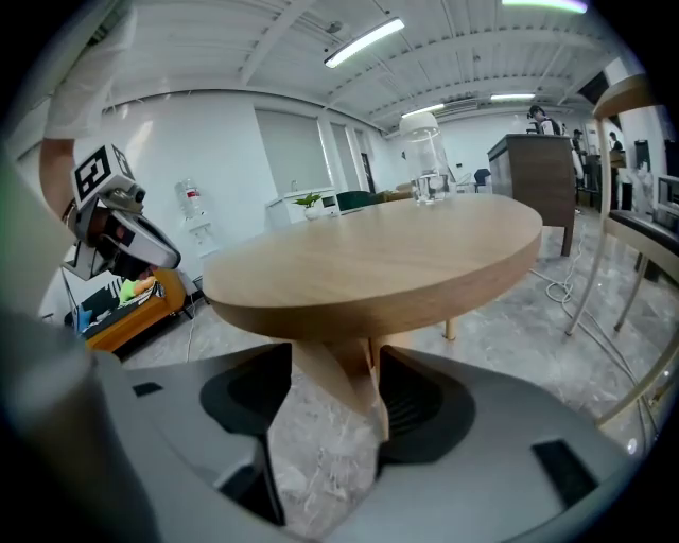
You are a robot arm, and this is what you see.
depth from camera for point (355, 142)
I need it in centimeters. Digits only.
353.3
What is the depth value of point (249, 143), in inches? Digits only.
69.8
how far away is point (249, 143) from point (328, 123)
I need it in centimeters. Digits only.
201.8
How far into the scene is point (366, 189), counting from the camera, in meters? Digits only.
3.973
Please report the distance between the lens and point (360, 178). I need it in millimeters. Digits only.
3874
